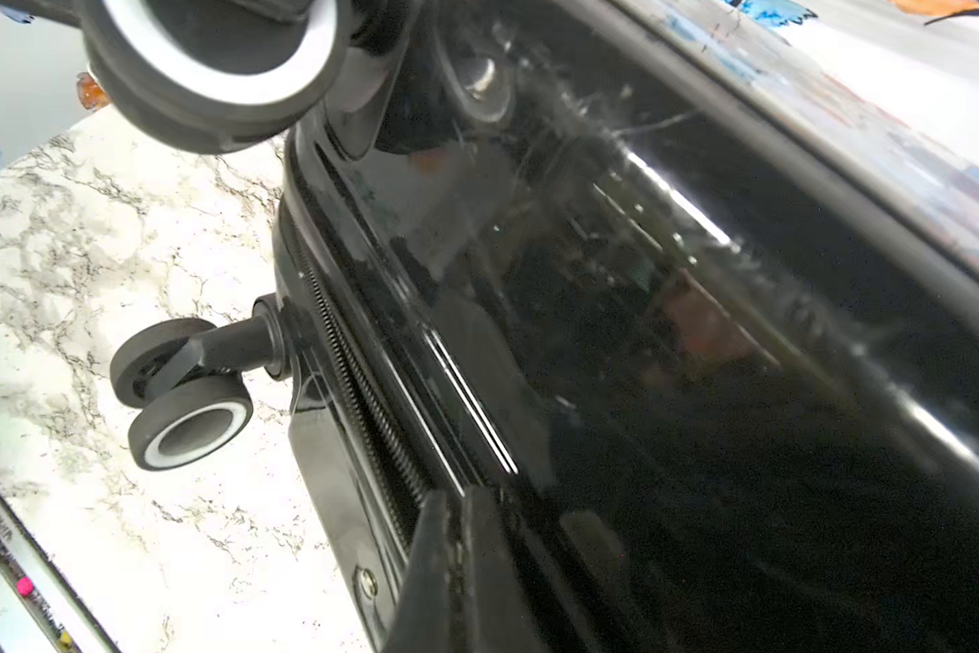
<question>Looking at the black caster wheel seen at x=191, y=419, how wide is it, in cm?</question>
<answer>3.5 centimetres</answer>
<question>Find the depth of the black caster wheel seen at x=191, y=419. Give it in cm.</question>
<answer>20.7 centimetres</answer>
